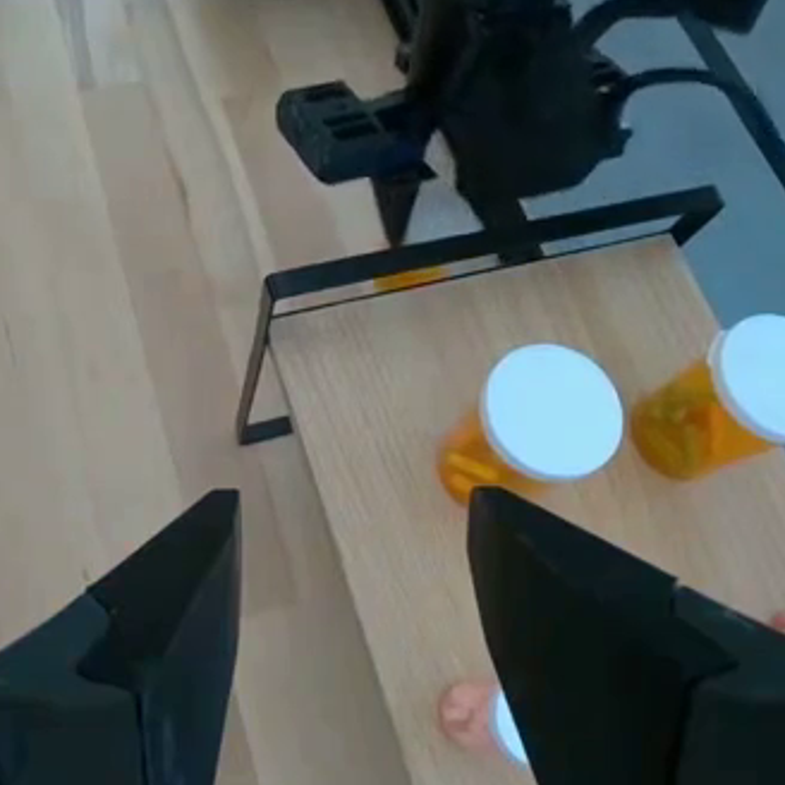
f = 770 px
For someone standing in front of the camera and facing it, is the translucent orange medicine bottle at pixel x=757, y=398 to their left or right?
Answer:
left
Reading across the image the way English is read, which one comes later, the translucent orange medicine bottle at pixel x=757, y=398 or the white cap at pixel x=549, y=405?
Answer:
the translucent orange medicine bottle
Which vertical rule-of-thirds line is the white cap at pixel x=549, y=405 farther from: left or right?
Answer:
left
